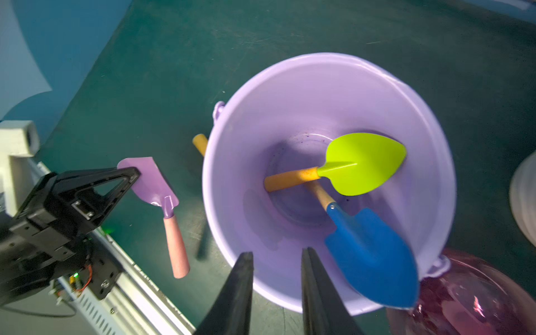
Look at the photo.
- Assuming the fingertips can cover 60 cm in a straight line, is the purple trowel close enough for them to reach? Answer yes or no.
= yes
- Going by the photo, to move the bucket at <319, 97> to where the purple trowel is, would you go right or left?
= left
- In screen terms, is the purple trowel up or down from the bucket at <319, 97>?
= down
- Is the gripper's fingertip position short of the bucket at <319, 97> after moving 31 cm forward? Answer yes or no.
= no
